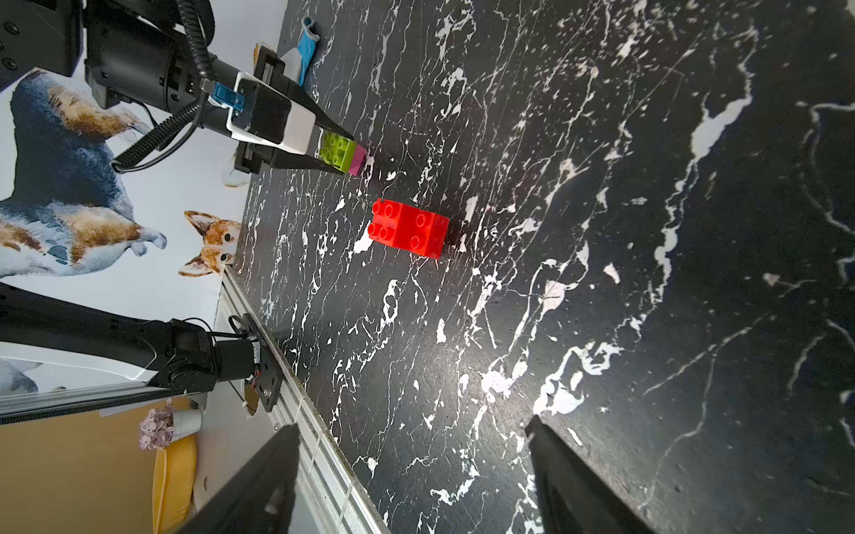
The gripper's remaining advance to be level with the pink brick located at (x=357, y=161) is 29.9 cm.
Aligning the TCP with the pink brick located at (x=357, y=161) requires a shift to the left.
